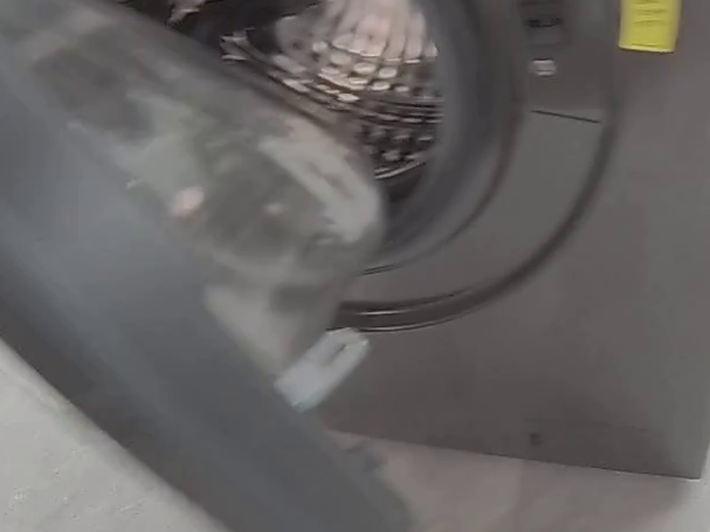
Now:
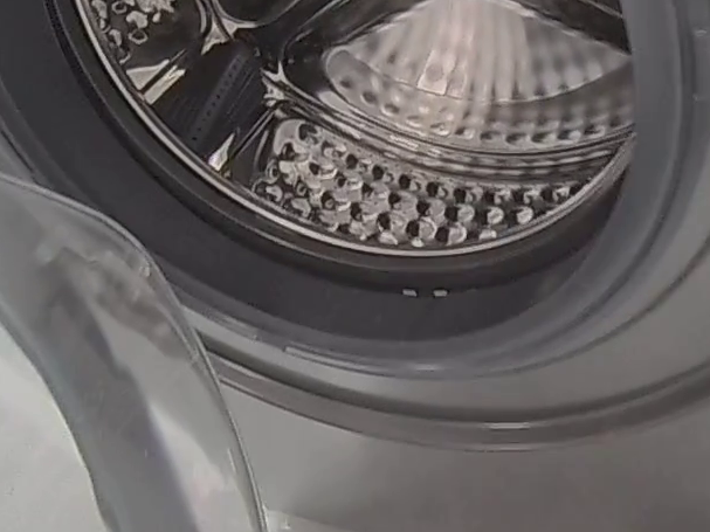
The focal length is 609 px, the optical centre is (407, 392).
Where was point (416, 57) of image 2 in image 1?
[355, 23]
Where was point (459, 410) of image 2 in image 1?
[364, 298]
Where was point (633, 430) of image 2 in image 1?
[483, 306]
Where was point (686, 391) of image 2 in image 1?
[513, 273]
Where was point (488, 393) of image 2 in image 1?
[382, 282]
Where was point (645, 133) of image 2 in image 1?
[447, 93]
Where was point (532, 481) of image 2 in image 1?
[423, 357]
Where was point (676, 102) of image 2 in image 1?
[463, 73]
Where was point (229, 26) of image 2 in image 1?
out of view
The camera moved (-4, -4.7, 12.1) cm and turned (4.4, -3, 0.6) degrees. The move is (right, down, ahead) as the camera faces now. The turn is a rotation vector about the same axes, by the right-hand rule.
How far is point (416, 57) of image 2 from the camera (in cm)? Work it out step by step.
Same point in image 1: (355, 23)
Lens distortion: too large to triangulate
Estimated depth: about 47.1 cm
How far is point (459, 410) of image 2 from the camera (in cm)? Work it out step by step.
Same point in image 1: (364, 298)
Lens distortion: small
Corrected for the turn = (364, 298) rotated by (-4.4, 3, -0.6) degrees = (395, 346)
Disparity in x = 395 - 459 = -64 px
Pixels from centre = 395 - 407 = -12 px
Depth = (focal length * move right - pixels from centre * move ahead) / disparity = (609 * (-4) - (-12) * 12.1) / (-64) = (-2436 - (-145.2)) / (-64) = -2290.8 / (-64) = 35.8 cm
